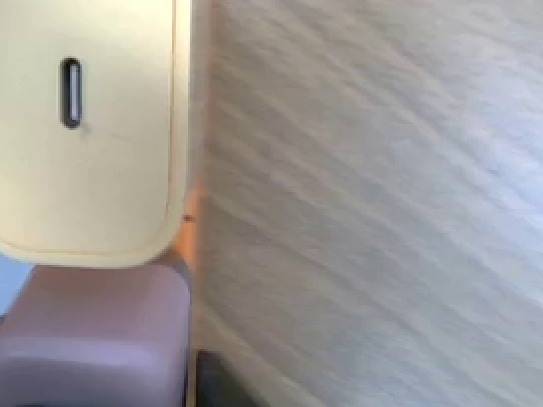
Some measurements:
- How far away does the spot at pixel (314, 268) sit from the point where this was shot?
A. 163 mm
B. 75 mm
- A. 163 mm
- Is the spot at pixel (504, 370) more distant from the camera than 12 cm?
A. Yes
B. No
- A. Yes
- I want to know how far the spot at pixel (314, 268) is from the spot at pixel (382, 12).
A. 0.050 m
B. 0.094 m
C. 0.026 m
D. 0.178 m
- A. 0.050 m
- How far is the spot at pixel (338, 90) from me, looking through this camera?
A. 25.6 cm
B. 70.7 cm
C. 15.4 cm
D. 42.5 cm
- C. 15.4 cm
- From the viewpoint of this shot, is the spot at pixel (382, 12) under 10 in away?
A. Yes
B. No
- A. Yes
